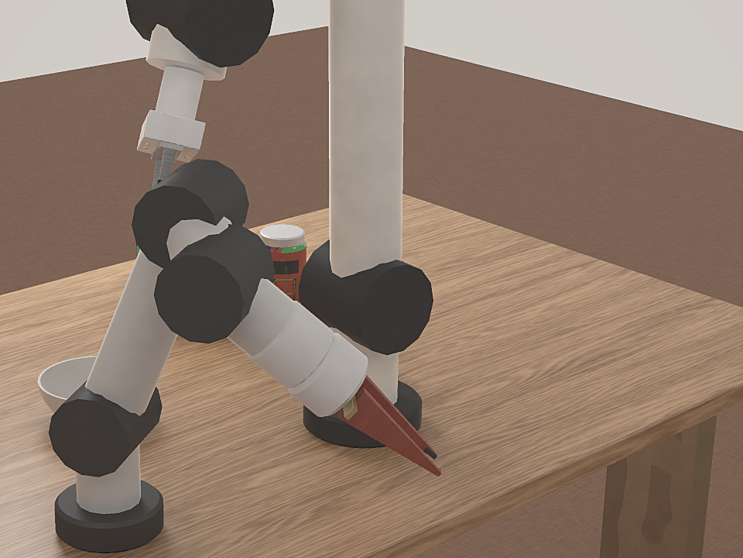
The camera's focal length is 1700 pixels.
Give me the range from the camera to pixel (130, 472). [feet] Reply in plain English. Its depth is about 5.8 ft.
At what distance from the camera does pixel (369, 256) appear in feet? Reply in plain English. About 6.4 ft.
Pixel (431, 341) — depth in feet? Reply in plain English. Roughly 7.6 ft.
